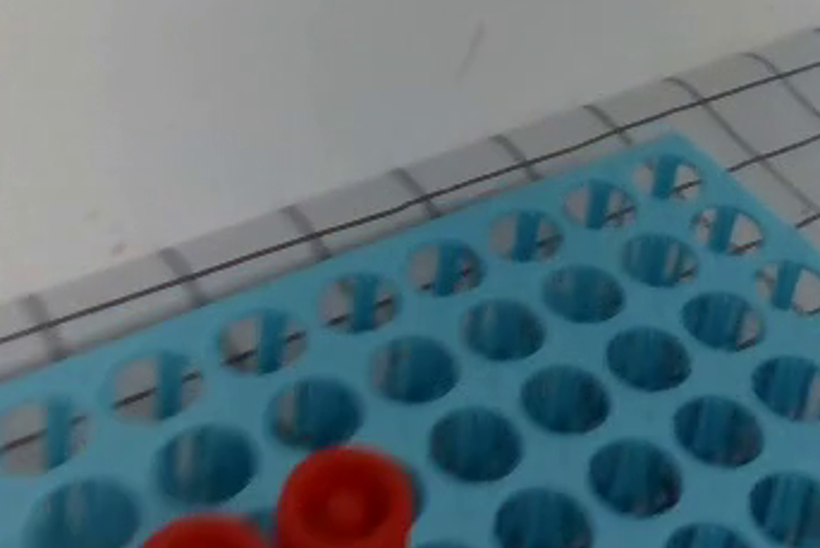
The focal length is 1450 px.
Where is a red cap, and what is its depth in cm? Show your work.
Pixel: (347, 501)
Opposite edges: (276, 526), (410, 526)
Apparent size = 410 - 276 = 134 px
True size ≈ 3.0 cm
Distance = focal length × true size / apparent size = 1450 × 3.0 / 134 = 32.5 cm
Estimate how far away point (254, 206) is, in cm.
52.2
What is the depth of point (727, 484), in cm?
39.3
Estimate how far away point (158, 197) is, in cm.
49.7
